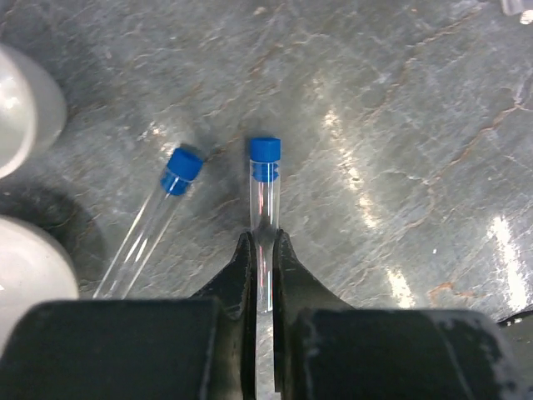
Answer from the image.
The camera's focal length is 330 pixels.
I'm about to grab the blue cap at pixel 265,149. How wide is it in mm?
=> Best guess: 12 mm.
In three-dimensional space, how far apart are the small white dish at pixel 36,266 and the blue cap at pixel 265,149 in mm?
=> roughly 106 mm
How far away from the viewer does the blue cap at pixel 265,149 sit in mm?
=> It's about 130 mm away.
